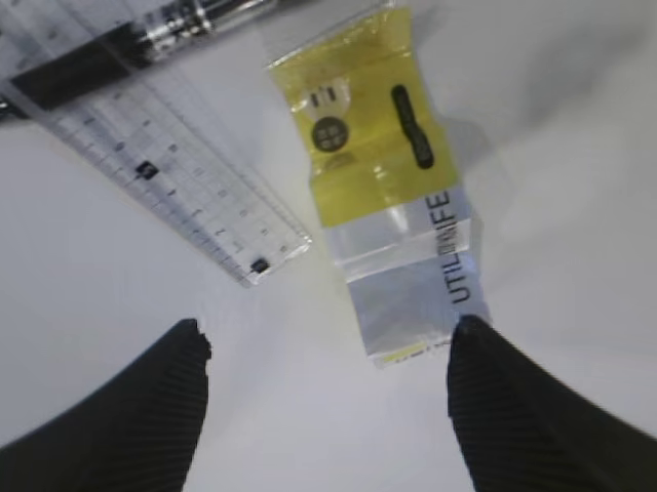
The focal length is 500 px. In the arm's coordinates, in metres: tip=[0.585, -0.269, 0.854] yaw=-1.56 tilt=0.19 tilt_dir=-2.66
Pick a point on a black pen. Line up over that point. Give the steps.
Black pen: pixel (114, 55)
Going straight down, the gripper lands at: (307, 210)
Error right in the picture: about -0.048 m
Error up in the picture: about 0.052 m
Picture right, in the arm's axes = (cos(yaw), sin(yaw)) = (cos(-1.56), sin(-1.56)) = (0.011, -1.000)
Picture up, in the arm's axes = (-sin(yaw), cos(yaw)) = (1.000, 0.011)
Move = error right * picture right + error up * picture up = -0.048 * (0.011, -1.000) + 0.052 * (1.000, 0.011) = (0.051, 0.049) m
New position = tip + move = (0.585, -0.269) + (0.051, 0.049) = (0.636, -0.220) m
Distance to move = sqrt(0.051^2 + 0.049^2) = 0.071 m
Lined up to begin with (within 0.02 m)? 0.071 >= 0.02, so no
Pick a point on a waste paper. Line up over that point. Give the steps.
Waste paper: pixel (389, 194)
Going straight down, the gripper lands at: (307, 210)
Error right in the picture: about 0.021 m
Error up in the picture: about 0.020 m
Picture right, in the arm's axes = (cos(yaw), sin(yaw)) = (cos(-1.56), sin(-1.56)) = (0.011, -1.000)
Picture up, in the arm's axes = (-sin(yaw), cos(yaw)) = (1.000, 0.011)
Move = error right * picture right + error up * picture up = 0.021 * (0.011, -1.000) + 0.020 * (1.000, 0.011) = (0.020, -0.021) m
New position = tip + move = (0.585, -0.269) + (0.020, -0.021) = (0.605, -0.290) m
Distance to move = sqrt(0.020^2 + (-0.021)^2) = 0.029 m
Lined up to begin with (within 0.02 m)? 0.029 >= 0.02, so no
